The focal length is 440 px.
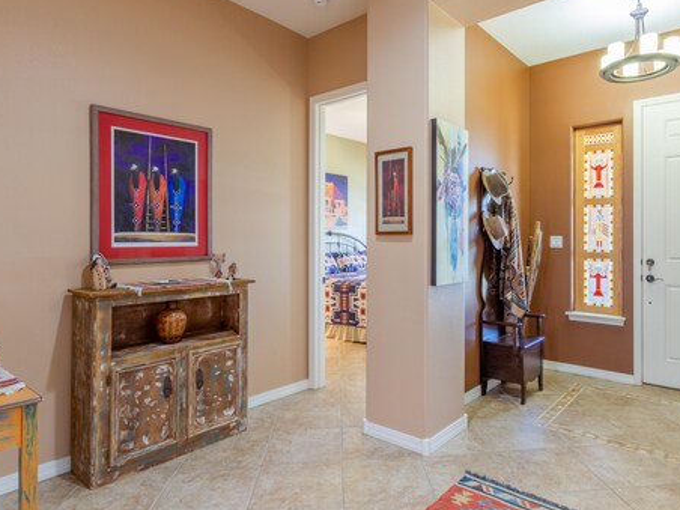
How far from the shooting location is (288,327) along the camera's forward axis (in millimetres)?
3687

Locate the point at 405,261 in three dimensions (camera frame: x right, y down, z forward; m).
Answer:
(0.41, 0.03, 2.68)

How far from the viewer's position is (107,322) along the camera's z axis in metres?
2.43

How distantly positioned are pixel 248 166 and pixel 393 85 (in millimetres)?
1280

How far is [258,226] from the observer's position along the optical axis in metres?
3.45

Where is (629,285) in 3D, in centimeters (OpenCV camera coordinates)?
(257, 27, 367)

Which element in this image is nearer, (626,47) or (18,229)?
(18,229)

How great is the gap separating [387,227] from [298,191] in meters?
1.20

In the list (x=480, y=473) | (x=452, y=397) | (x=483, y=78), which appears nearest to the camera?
(x=480, y=473)

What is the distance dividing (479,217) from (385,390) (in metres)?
1.58

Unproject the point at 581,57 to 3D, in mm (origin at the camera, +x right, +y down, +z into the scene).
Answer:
(2255, -1841, 3798)

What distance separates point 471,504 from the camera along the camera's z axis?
2.09m

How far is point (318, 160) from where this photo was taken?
3.73 m

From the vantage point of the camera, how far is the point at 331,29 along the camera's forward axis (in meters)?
3.54

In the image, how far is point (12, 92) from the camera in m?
2.37

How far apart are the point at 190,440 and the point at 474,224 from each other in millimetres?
2448

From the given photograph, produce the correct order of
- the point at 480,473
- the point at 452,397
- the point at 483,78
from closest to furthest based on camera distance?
1. the point at 480,473
2. the point at 452,397
3. the point at 483,78

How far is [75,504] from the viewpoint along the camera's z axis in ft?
7.49

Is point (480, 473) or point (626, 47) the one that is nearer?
point (480, 473)

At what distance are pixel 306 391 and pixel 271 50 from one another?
2.76 metres

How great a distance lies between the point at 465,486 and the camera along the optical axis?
2.25 m

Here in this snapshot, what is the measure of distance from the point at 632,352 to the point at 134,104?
4.27 meters
